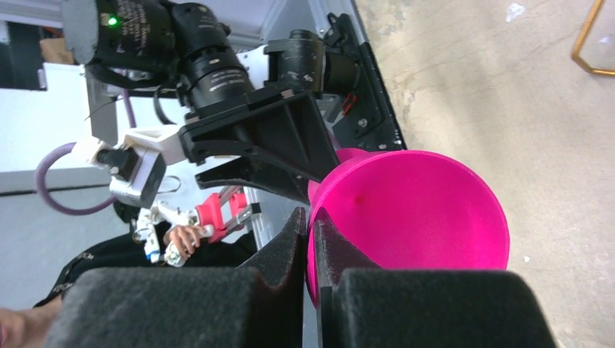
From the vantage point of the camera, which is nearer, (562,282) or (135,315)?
(135,315)

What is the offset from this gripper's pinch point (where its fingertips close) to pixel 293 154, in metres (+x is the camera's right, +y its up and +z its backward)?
(-0.013, 0.033, -0.086)

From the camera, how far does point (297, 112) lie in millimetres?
238

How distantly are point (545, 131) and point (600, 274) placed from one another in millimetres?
136

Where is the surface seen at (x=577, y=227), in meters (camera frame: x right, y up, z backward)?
(0.244, -0.044, -0.287)

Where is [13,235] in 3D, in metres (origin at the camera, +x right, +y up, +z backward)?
(-2.026, -0.384, -2.103)

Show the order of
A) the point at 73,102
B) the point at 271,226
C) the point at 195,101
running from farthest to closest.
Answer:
the point at 73,102 > the point at 271,226 > the point at 195,101

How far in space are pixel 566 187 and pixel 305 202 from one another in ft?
0.805

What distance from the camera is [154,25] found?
0.230 metres

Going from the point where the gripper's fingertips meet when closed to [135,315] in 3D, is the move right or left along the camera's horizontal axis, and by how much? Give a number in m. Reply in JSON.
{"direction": "left", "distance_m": 0.016}

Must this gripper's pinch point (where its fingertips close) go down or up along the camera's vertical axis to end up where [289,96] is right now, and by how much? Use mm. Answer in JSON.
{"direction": "up", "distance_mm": 77}

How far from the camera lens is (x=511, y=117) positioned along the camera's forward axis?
325mm

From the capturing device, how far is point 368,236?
0.548 feet

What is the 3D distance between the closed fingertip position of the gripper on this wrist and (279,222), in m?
0.636

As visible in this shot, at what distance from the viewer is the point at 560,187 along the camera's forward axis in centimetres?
29.5

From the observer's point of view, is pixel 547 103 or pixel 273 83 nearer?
pixel 547 103

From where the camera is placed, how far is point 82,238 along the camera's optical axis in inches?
89.30

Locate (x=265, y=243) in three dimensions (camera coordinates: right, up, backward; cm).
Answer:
(-12.8, -17.2, -84.9)

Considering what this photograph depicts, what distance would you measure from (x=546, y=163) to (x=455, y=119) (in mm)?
109

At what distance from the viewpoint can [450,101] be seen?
0.380 meters

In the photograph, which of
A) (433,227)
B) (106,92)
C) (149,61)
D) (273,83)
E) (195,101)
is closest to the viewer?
(433,227)

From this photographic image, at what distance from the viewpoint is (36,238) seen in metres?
2.154

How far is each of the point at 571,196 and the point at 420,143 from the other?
0.177 metres

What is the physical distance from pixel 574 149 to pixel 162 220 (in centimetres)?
115.6

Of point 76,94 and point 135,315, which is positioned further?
point 76,94

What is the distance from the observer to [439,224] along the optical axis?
0.493ft

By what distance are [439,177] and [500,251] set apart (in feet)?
0.126
